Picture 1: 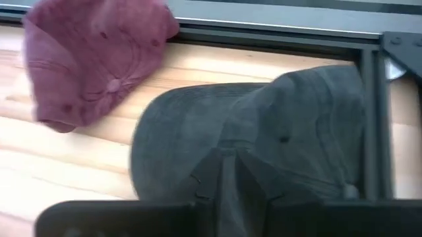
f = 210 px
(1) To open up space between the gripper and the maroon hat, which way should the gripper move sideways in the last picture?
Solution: Right.
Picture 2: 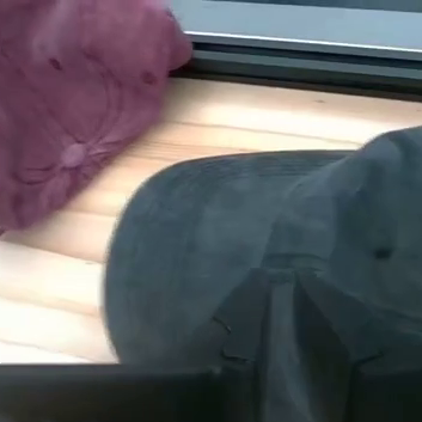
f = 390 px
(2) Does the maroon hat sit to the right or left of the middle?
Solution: Left.
